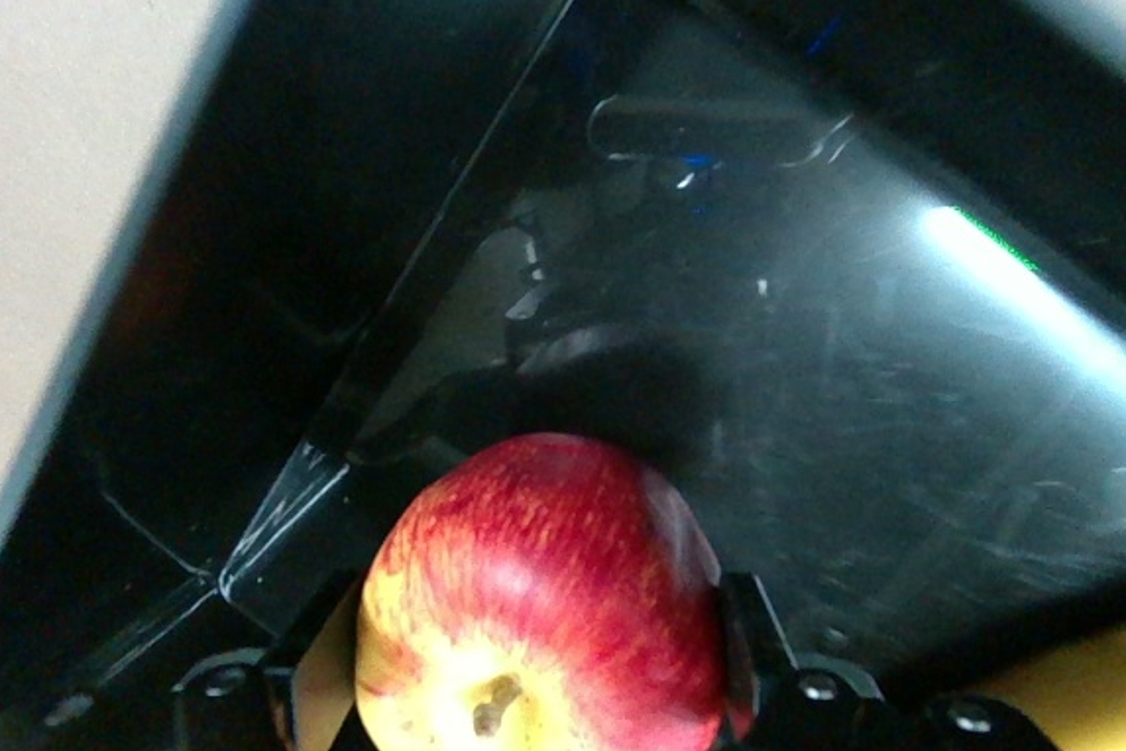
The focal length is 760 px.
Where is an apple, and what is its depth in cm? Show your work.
Pixel: (547, 628)
Opposite edges: (358, 618), (718, 618)
Span in the image = 718 - 358 = 360 px
Physical span ~ 6.7 cm
Distance from the camera = focal length * physical span / span in the image = 760 * 6.7 / 360 = 14.1 cm
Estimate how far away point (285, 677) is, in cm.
11.7
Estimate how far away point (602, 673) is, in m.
0.128
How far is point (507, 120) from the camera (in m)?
0.182
